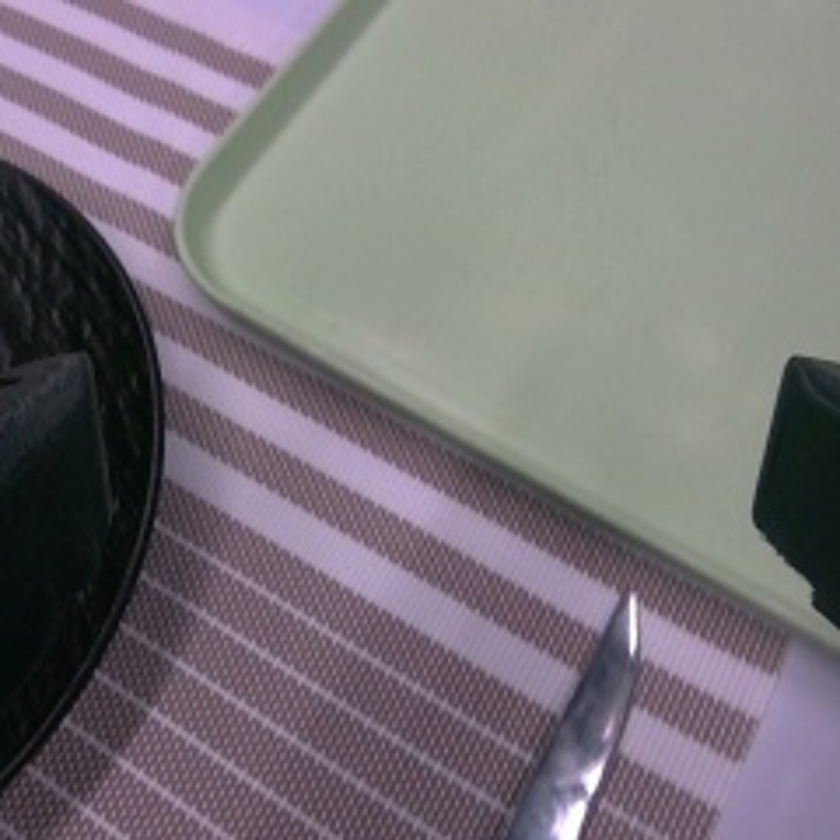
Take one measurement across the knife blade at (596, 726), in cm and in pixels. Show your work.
True size ~ 1.4 cm
Endpoints: (566, 713), (620, 738)
Size in pixels = sqrt((620 - 566)**2 + (738 - 713)**2) = 60 px
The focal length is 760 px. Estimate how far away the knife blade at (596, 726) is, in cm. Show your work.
Depth = focal length * true size / size in pixels = 760 * 1.4 / 60 = 17.7 cm
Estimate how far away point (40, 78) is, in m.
0.26
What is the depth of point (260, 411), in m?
0.21
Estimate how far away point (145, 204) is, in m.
0.24
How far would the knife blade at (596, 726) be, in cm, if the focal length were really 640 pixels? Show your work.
Depth = focal length * true size / size in pixels = 640 * 1.4 / 60 = 14.9 cm
